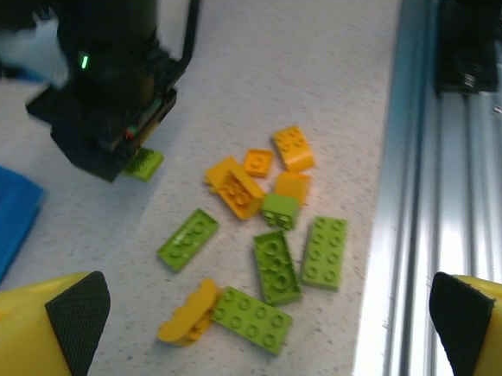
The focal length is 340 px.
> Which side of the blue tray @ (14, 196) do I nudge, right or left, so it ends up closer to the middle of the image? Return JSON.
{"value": "left"}
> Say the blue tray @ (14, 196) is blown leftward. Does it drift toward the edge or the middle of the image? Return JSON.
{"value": "the edge"}
